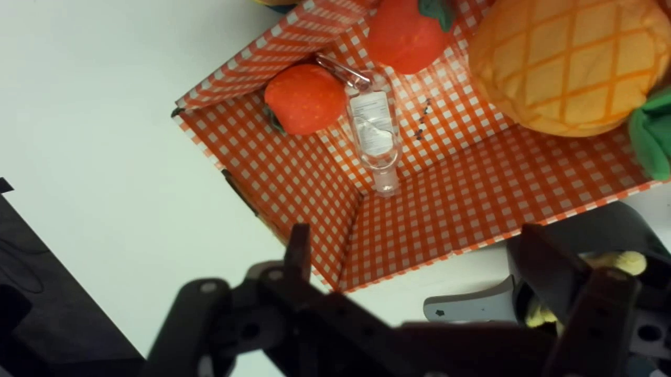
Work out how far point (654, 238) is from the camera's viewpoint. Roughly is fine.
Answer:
277 mm
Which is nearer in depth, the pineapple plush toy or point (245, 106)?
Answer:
the pineapple plush toy
